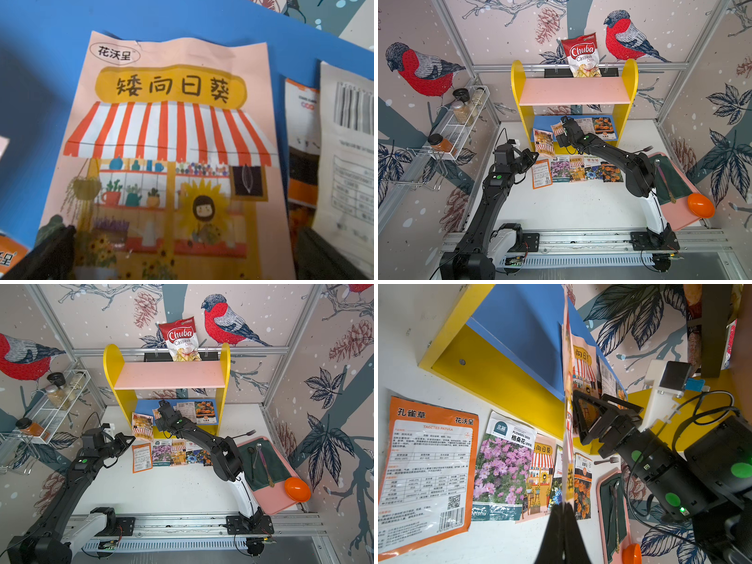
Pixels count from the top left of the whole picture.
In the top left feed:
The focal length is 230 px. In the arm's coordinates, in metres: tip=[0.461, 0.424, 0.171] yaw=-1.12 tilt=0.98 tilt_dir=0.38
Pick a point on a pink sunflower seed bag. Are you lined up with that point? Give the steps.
Pink sunflower seed bag: at (172, 146)
Spot straight below the gripper: (182, 237)
Gap right in the picture ≈ -0.006 m
Gap up in the picture ≈ 0.038 m
Picture right, in the arm's axes = (cos(yaw), sin(yaw)) = (cos(-1.12), sin(-1.12)) = (0.436, -0.900)
Picture up, in the arm's axes = (-sin(yaw), cos(yaw)) = (0.900, 0.436)
Move = gap right × picture right + gap up × picture up = -0.006 × (0.436, -0.900) + 0.038 × (0.900, 0.436) = (0.032, 0.022) m
Goal = tip + move = (0.461, 0.424) + (0.032, 0.022) = (0.493, 0.446) m
Length of the move = √(0.032² + 0.022²) = 0.039 m
Lined up (within 0.02 m)? 0.039 ≥ 0.02, so no
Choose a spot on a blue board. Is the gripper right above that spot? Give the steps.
Blue board: at (14, 13)
Spot straight below the gripper: (182, 237)
Gap right in the picture ≈ -0.114 m
Gap up in the picture ≈ 0.124 m
Picture right, in the arm's axes = (cos(yaw), sin(yaw)) = (cos(-1.12), sin(-1.12)) = (0.436, -0.900)
Picture up, in the arm's axes = (-sin(yaw), cos(yaw)) = (0.900, 0.436)
Move = gap right × picture right + gap up × picture up = -0.114 × (0.436, -0.900) + 0.124 × (0.900, 0.436) = (0.062, 0.157) m
Goal = tip + move = (0.461, 0.424) + (0.062, 0.157) = (0.523, 0.581) m
Length of the move = √(0.062² + 0.157²) = 0.169 m
Lined up (within 0.02 m)? 0.169 ≥ 0.02, so no
